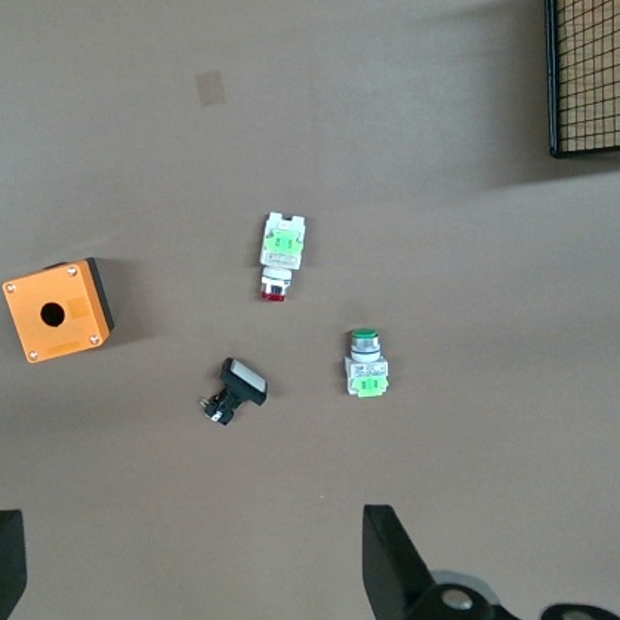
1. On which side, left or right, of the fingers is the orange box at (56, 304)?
left
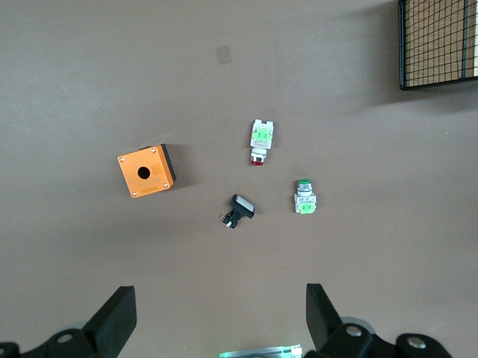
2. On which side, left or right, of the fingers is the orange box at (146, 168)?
left
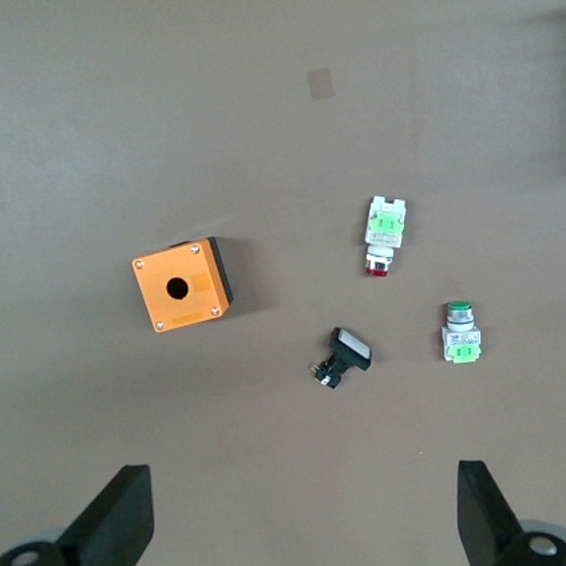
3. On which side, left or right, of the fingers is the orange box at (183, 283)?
left
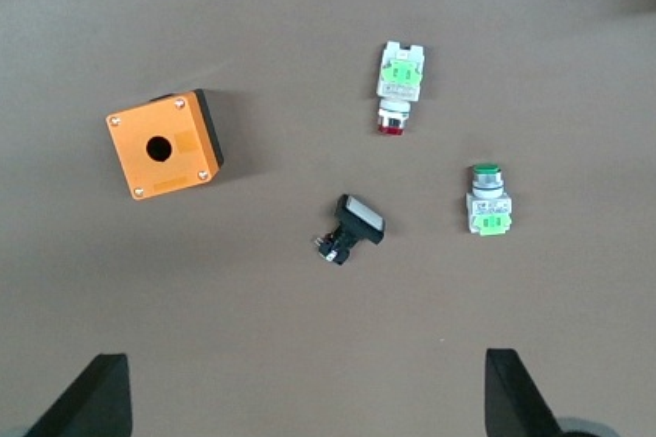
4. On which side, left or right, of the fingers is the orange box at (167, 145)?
left
